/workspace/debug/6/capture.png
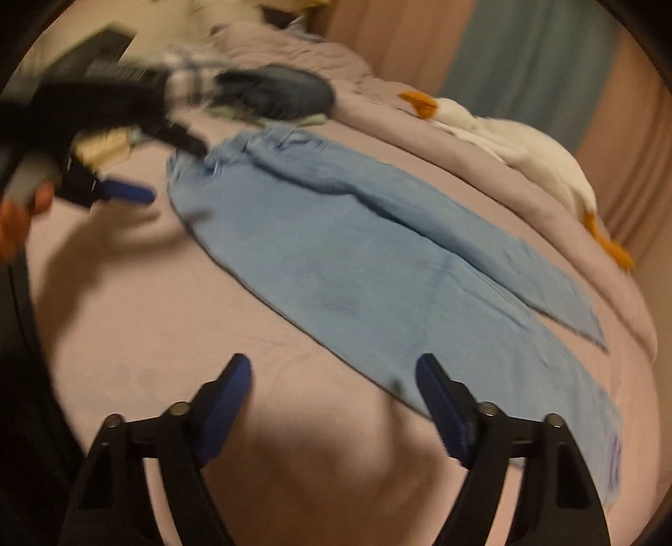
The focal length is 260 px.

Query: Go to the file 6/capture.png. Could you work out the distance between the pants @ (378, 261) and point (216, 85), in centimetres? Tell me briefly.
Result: Between the pants @ (378, 261) and point (216, 85), the distance is 48.8 cm.
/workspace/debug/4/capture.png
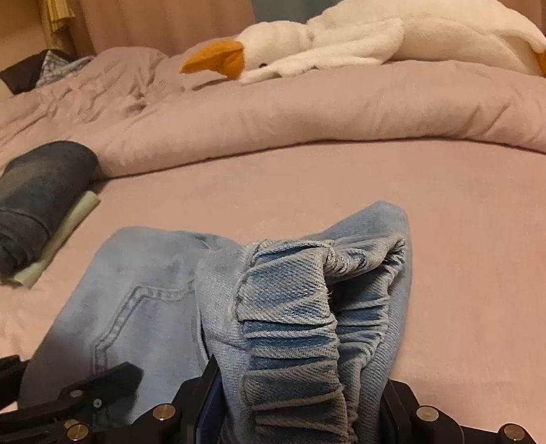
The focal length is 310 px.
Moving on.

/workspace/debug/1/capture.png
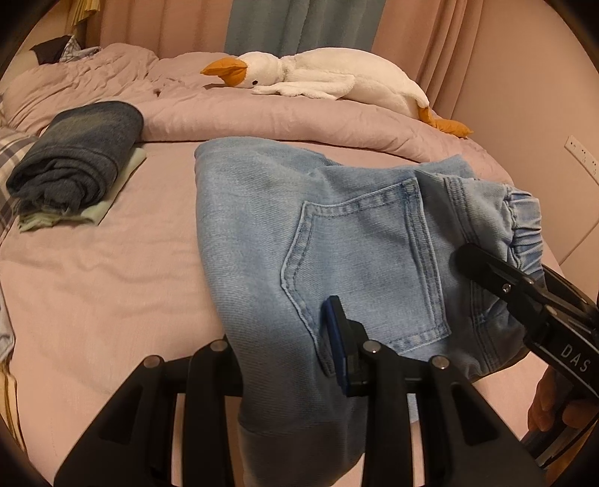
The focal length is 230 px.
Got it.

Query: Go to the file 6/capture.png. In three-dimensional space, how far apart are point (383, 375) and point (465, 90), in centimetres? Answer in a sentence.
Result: The vector from point (383, 375) to point (465, 90) has a length of 135.6 cm.
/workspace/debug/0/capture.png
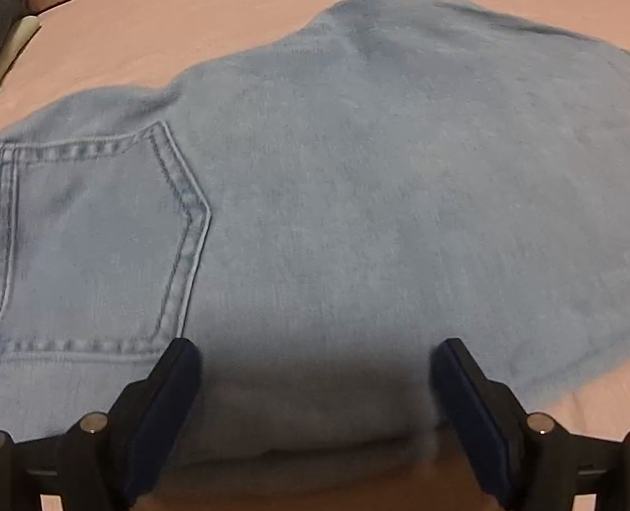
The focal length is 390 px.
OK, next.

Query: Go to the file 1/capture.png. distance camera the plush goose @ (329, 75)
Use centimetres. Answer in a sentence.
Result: The picture puts the plush goose @ (329, 75) at a depth of 49.3 cm.
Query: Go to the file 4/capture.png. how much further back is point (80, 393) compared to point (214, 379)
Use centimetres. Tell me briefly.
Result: The range offset of point (80, 393) beyond point (214, 379) is 2.0 cm.
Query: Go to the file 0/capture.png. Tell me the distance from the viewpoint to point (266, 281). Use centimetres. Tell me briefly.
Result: Point (266, 281) sits 11.9 cm from the camera.
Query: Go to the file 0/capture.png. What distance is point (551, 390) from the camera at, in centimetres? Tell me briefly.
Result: The distance between the lens and point (551, 390) is 10.9 cm.
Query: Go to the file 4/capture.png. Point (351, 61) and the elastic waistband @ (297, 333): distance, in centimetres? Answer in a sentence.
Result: As the crow flies, point (351, 61) to the elastic waistband @ (297, 333) is 43.2 cm.
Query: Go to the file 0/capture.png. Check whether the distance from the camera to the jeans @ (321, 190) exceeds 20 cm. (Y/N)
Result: N
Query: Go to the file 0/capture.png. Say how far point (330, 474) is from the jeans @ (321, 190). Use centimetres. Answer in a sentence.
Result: Point (330, 474) and the jeans @ (321, 190) sit about 9.4 cm from each other.
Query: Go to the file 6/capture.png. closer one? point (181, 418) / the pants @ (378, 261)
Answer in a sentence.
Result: Between point (181, 418) and the pants @ (378, 261), the one more in the foreground is point (181, 418).
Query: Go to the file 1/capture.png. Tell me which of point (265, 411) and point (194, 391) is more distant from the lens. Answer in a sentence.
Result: Of point (265, 411) and point (194, 391), the more distant from the viewpoint is point (265, 411).
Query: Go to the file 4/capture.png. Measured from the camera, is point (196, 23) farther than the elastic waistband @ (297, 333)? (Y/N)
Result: Y
